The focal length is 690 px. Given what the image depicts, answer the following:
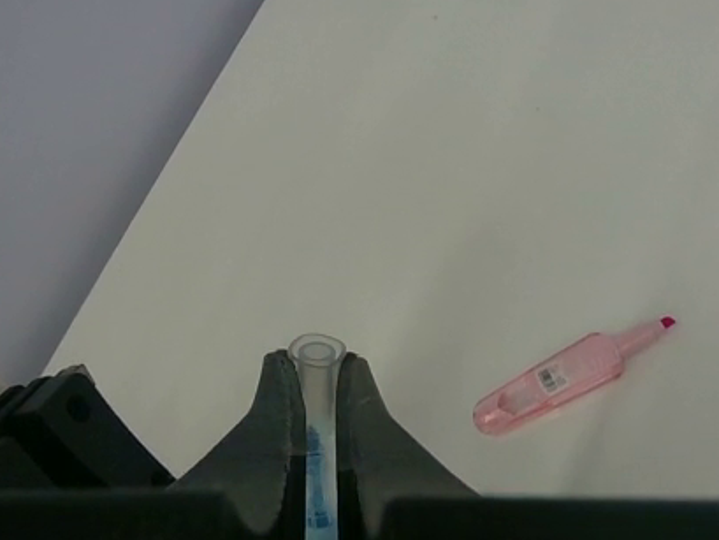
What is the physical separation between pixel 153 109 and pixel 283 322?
35.1cm

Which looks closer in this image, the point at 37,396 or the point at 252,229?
the point at 37,396

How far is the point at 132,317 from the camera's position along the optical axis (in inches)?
24.89

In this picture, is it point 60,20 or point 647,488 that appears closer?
point 647,488

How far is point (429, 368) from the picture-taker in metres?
0.429

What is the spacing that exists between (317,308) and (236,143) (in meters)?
0.240

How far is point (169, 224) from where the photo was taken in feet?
2.194

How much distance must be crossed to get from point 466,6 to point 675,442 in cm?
39.0

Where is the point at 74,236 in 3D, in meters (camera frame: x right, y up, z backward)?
(-0.299, 0.035, -0.709)

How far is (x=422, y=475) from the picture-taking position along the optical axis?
0.082 m

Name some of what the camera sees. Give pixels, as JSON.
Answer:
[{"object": "clear cap", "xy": [319, 454]}]

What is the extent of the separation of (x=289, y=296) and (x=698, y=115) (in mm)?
300

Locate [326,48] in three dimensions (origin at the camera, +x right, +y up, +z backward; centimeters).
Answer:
(-3.3, 21.1, -66.1)

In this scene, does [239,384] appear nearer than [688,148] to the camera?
No

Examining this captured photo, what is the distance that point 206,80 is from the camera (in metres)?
0.780

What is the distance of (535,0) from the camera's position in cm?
53.2

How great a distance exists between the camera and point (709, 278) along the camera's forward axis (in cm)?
36.2

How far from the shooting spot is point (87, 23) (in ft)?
2.196
